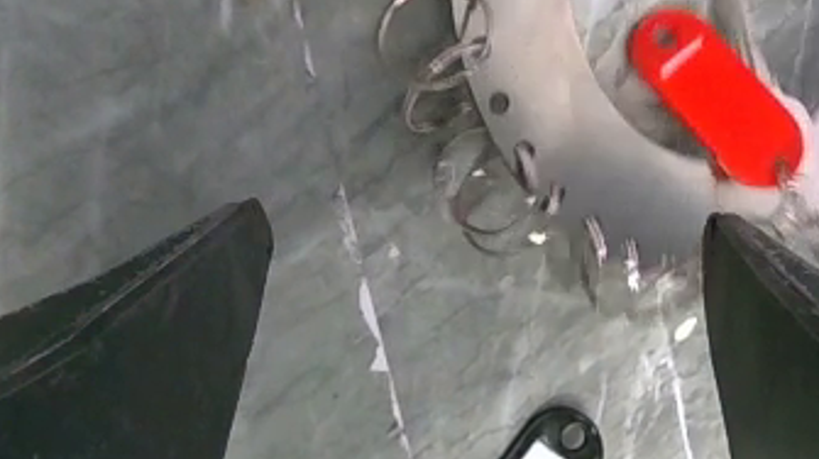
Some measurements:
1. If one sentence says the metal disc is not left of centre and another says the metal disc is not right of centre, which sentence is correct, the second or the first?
the first
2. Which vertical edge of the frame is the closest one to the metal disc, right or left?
right
